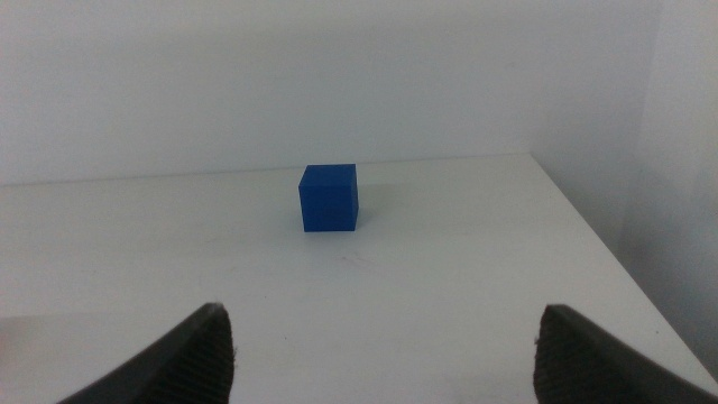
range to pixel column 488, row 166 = 62.2 cm.
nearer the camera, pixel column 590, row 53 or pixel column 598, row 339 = Pixel column 598, row 339.
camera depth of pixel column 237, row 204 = 57.2 cm.
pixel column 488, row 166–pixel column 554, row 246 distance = 19.7 cm.
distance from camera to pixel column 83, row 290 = 43.6 cm.
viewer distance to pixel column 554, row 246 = 44.4 cm.
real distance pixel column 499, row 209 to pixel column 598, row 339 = 43.2 cm.
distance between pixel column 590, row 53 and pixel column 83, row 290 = 58.9 cm.
